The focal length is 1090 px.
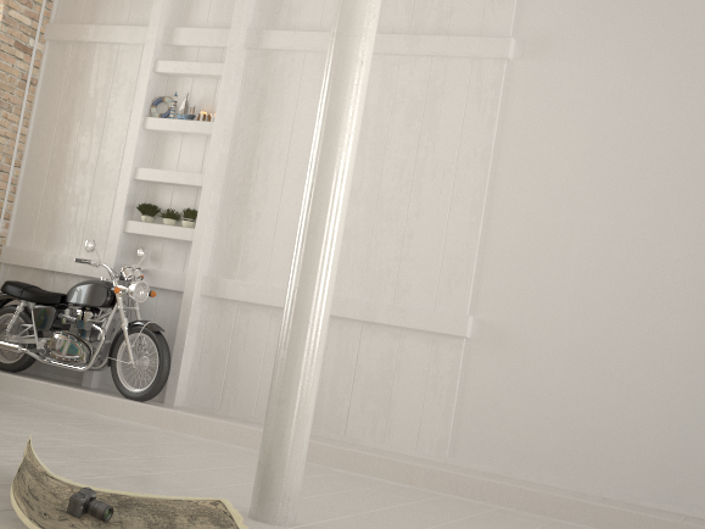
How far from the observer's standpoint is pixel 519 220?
8.59m

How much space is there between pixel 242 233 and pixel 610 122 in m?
3.18

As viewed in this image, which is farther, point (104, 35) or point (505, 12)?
point (104, 35)

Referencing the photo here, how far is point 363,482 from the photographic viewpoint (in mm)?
7841

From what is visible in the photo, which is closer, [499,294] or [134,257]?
[499,294]

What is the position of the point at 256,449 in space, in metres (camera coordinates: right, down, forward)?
(-0.76, 1.43, 8.49)

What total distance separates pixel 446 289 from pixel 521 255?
0.65 metres

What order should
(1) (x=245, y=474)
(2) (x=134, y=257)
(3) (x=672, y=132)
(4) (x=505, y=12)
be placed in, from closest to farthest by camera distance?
1. (1) (x=245, y=474)
2. (3) (x=672, y=132)
3. (4) (x=505, y=12)
4. (2) (x=134, y=257)

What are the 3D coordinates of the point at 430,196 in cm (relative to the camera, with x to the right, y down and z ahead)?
(62, -55, 885)

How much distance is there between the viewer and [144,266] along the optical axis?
9724mm

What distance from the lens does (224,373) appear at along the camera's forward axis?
9.29 meters

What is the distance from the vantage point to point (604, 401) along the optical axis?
26.9 feet

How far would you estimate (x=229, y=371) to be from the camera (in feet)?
30.5

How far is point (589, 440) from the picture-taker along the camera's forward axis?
8200 mm

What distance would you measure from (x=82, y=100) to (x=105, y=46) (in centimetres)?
56

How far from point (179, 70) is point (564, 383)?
4.33m

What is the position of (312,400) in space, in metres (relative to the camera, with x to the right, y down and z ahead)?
(-0.21, 0.68, 5.49)

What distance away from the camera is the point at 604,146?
844 cm

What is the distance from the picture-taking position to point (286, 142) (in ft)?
30.8

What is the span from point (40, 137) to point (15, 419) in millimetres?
3593

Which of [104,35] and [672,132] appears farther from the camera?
[104,35]

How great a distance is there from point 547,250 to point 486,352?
915 mm

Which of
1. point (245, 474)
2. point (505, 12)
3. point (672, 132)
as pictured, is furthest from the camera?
point (505, 12)
